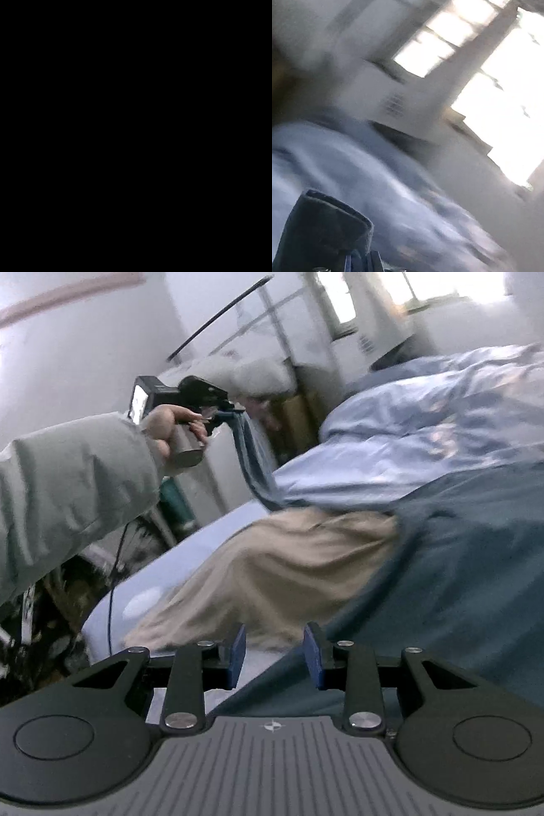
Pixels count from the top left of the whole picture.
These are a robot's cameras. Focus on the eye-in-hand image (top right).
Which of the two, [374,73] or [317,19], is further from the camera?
[374,73]

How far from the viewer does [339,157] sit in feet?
2.596

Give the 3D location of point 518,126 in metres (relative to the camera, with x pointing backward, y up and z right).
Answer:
(-1.297, 0.067, 0.547)

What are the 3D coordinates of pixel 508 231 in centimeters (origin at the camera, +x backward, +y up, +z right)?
(-113.9, -40.3, 46.7)

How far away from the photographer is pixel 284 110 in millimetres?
1146

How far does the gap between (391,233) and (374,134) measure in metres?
0.449

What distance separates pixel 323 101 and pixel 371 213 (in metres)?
0.668

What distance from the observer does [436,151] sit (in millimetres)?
1181

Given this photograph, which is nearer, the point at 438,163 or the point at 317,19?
the point at 317,19

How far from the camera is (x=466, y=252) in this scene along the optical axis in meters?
0.790

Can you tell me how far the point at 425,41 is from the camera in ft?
4.330

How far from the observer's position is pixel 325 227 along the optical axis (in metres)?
0.116

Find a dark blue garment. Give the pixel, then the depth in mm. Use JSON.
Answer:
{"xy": [325, 226], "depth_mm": 116}

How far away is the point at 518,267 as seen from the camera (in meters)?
1.116

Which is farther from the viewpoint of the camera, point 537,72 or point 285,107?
point 537,72

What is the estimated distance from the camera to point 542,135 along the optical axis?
4.262ft

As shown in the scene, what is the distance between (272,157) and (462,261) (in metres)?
0.625

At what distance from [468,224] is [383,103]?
1.863 feet
